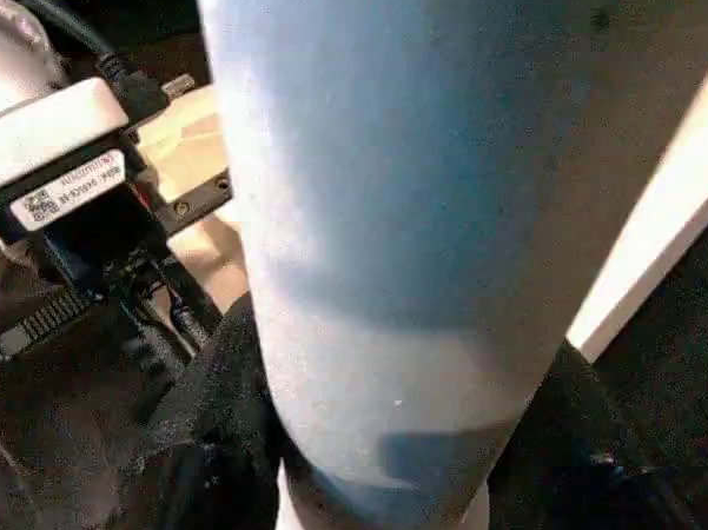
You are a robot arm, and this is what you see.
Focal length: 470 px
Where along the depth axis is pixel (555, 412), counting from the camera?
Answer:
roughly 7.5 cm
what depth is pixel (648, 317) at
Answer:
roughly 19.7 cm
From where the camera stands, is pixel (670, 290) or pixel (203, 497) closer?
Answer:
pixel (203, 497)
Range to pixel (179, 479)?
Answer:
roughly 6.1 cm
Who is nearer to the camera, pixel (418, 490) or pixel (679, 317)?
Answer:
pixel (418, 490)
